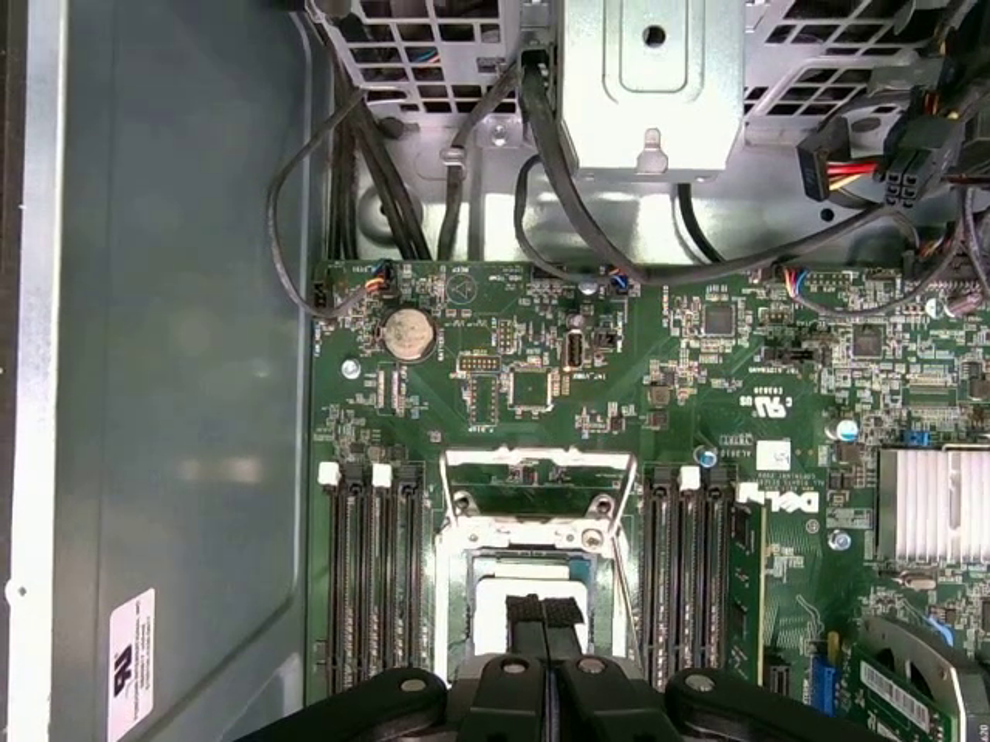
**Which is at a greater distance from the camera, the finned heatsink or the grey metal drive cage?**
finned heatsink

**Camera distance of the coin battery, in millimetres? No need to be exact. Number only.**
241

**How wide do my fingers need to spread to hold the coin battery, in millimetres? No need to be exact. Number only.**
22

